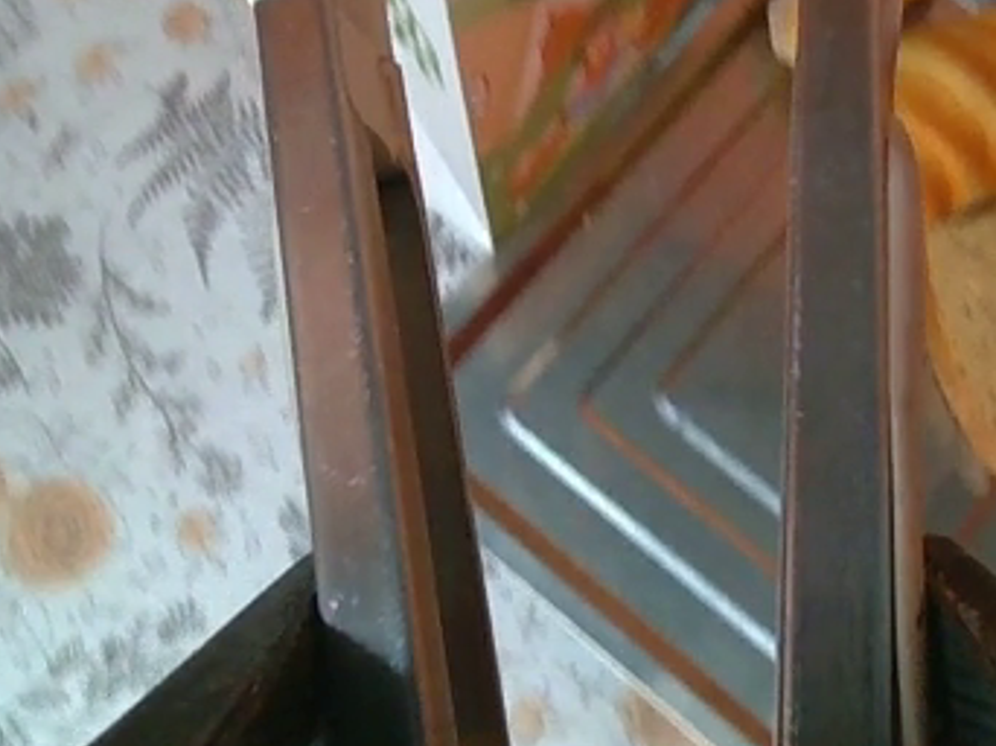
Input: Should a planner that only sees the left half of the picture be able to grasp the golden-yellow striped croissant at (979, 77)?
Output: No
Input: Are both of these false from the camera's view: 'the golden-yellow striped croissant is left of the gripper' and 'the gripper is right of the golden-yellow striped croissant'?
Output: Yes
